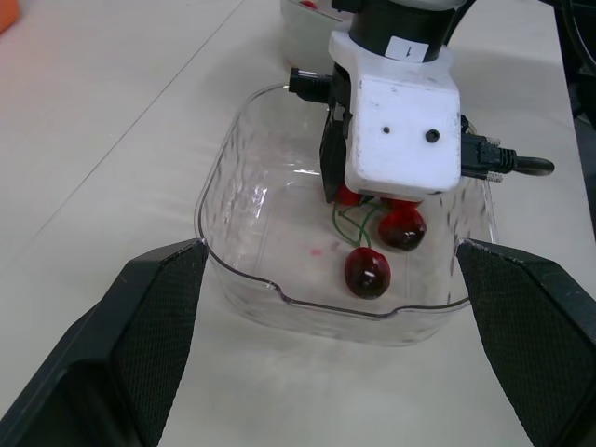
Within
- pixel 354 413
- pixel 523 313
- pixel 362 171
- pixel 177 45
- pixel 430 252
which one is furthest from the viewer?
pixel 177 45

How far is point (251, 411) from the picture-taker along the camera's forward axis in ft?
0.64

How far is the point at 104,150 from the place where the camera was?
306 mm

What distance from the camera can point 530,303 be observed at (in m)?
0.07

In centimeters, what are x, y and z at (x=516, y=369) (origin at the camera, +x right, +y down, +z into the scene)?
(4.4, 3.0, 7.5)

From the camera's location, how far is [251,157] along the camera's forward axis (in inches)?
12.05

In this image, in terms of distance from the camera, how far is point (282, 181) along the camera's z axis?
293 millimetres

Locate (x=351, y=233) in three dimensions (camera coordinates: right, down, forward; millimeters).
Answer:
(37, 8, 267)

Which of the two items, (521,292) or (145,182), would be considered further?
(145,182)

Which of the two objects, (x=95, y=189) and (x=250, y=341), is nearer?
(x=250, y=341)

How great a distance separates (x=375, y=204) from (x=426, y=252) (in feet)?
0.17

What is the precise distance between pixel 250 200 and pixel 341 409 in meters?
0.16

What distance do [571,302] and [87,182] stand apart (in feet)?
1.03

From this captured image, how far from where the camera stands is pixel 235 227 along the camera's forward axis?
26.6 cm

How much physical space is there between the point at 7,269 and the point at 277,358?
0.19m

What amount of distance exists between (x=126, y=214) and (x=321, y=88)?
0.17m

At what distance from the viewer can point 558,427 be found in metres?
0.06

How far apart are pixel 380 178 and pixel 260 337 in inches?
5.08

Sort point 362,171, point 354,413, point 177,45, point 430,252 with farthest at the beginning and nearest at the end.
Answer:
point 177,45, point 430,252, point 354,413, point 362,171

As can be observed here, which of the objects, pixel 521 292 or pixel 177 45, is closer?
pixel 521 292

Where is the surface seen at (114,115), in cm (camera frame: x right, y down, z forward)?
(-17.1, -9.8, 33.2)

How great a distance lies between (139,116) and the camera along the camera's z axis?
33.3 cm

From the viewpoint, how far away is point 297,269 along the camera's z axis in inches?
9.84
